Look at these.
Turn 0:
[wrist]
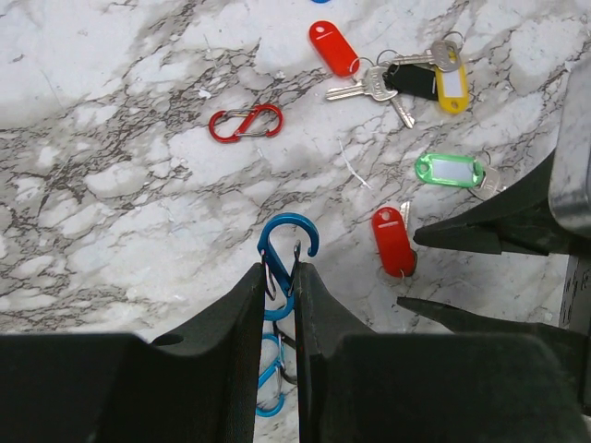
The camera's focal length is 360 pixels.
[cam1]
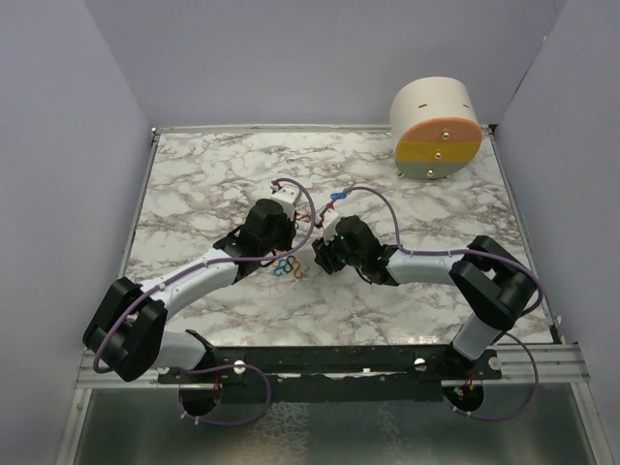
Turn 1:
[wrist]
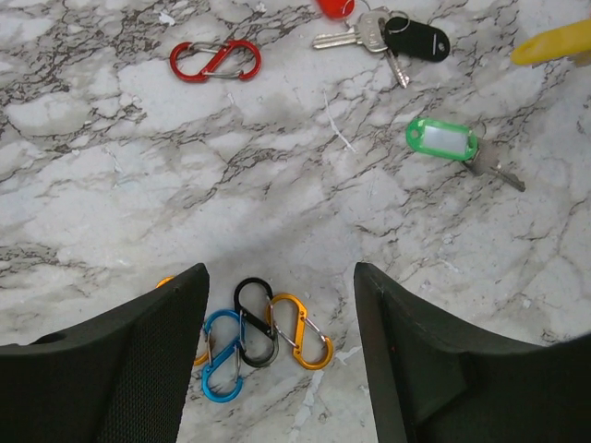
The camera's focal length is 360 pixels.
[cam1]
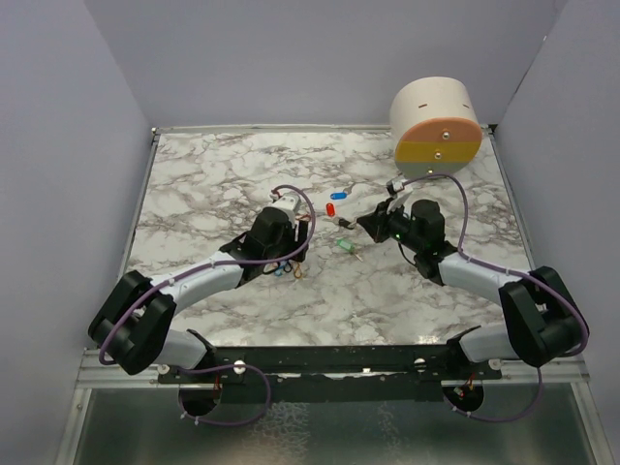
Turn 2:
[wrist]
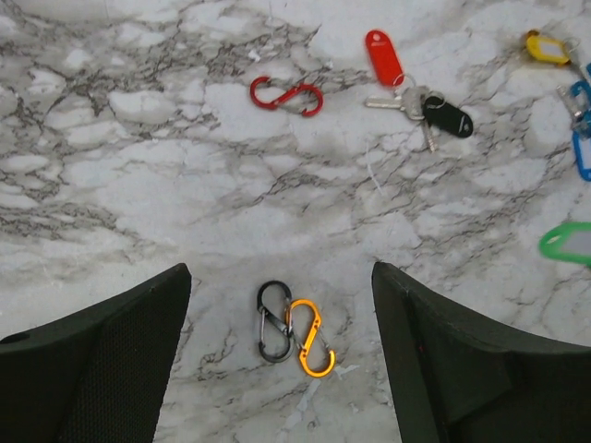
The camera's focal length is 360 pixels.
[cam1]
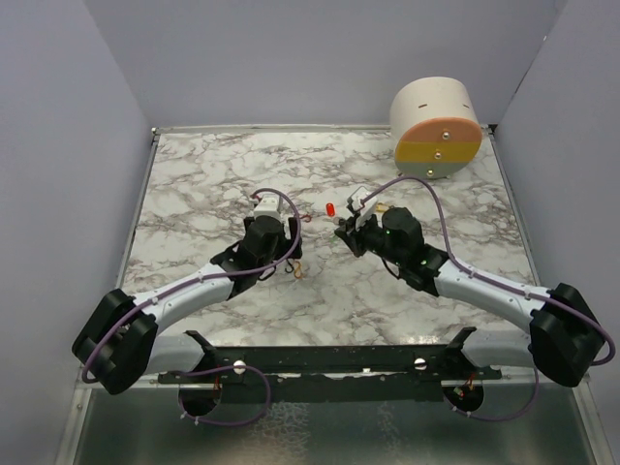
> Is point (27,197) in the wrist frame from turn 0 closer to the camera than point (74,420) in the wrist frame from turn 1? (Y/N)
N
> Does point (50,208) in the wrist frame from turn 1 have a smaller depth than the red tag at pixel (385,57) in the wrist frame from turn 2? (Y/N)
Y
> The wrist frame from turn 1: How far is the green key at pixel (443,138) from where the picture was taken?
23.3 centimeters
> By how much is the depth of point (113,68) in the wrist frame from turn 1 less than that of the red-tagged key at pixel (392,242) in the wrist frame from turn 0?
4.6 centimeters
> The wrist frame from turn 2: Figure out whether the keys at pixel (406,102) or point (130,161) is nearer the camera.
point (130,161)
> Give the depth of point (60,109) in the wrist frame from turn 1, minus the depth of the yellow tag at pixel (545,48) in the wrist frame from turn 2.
-10.7 centimeters
